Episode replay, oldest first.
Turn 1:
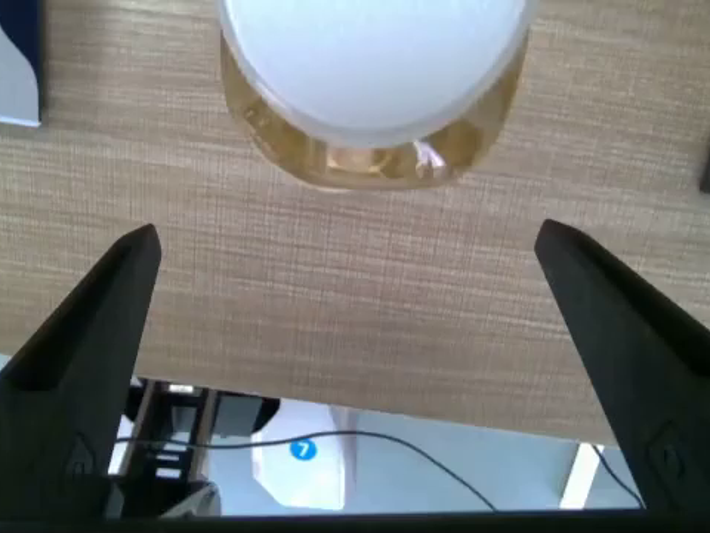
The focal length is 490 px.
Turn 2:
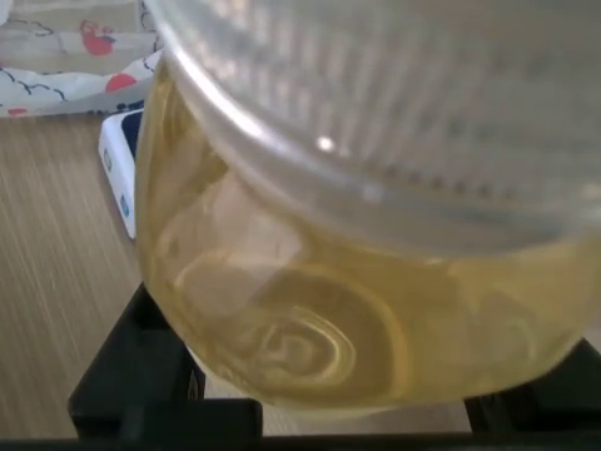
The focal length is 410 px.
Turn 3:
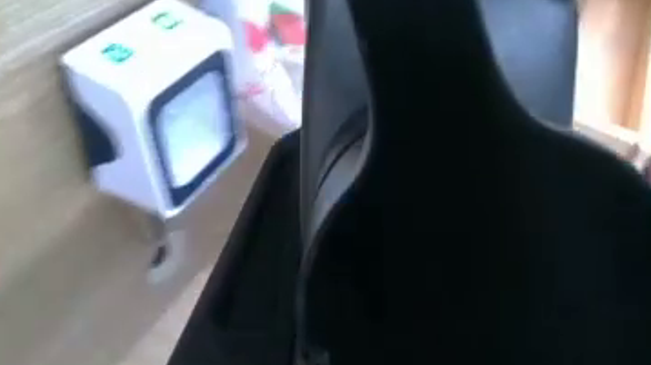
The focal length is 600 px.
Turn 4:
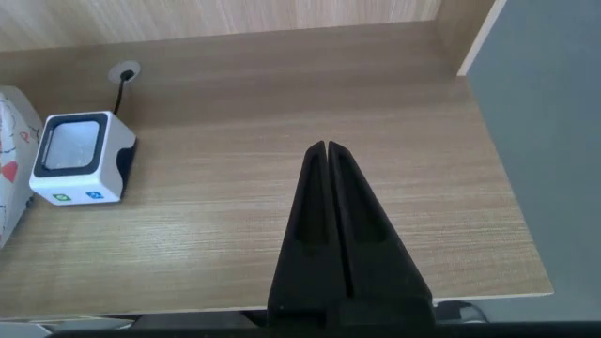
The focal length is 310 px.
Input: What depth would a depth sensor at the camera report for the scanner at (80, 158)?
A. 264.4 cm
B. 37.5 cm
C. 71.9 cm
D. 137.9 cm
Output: B
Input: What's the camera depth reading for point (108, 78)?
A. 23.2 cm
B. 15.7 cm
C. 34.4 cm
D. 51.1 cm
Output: D
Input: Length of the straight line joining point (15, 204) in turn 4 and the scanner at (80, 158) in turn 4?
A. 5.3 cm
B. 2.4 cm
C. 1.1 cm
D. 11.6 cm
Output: D
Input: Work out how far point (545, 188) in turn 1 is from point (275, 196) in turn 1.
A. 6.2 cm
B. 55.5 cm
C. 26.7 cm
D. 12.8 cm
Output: D
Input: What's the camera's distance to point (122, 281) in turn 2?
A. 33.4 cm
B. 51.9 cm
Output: A
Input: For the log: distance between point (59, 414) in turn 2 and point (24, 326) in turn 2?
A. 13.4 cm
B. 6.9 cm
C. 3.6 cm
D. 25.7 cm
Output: B
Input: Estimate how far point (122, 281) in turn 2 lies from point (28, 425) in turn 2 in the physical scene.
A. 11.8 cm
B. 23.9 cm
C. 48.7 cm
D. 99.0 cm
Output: A
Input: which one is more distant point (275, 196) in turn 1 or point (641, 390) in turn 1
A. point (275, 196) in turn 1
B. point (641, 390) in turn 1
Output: A
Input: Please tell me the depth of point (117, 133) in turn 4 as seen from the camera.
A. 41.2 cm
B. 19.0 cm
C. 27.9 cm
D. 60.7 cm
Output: A
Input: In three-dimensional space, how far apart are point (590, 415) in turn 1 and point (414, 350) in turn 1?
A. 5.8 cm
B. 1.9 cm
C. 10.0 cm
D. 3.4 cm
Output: C
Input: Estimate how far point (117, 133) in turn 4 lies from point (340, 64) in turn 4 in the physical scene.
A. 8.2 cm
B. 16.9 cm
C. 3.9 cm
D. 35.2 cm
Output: D
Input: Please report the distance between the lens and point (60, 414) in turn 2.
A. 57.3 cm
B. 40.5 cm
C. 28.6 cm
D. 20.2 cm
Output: C
